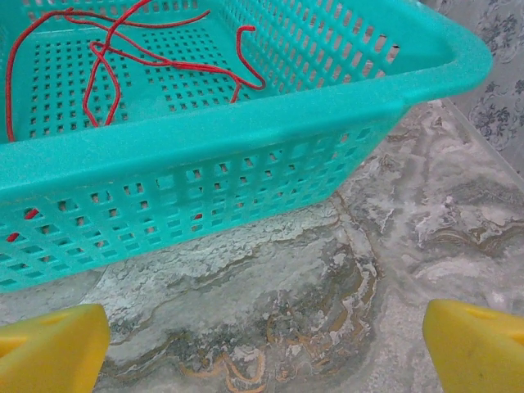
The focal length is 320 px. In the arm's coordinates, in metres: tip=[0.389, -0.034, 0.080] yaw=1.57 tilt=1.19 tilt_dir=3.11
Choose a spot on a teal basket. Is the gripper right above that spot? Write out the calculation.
Teal basket: at (62, 169)
Spot straight below the gripper: (257, 374)
Gap right in the image ≈ -0.048 m
Gap up in the image ≈ 0.016 m
Image right, in the arm's axes = (cos(yaw), sin(yaw)) = (cos(1.57), sin(1.57)) = (0.001, 1.000)
Image up, in the arm's axes = (-sin(yaw), cos(yaw)) = (-1.000, 0.001)
Move = gap right * image right + gap up * image up = -0.048 * (0.001, 1.000) + 0.016 * (-1.000, 0.001) = (-0.016, -0.048) m
New position = tip + move = (0.389, -0.034) + (-0.016, -0.048) = (0.373, -0.082) m
Distance to move = sqrt((-0.016)^2 + (-0.048)^2) = 0.051 m
Lined up (within 0.02 m)? 0.051 >= 0.02, so no
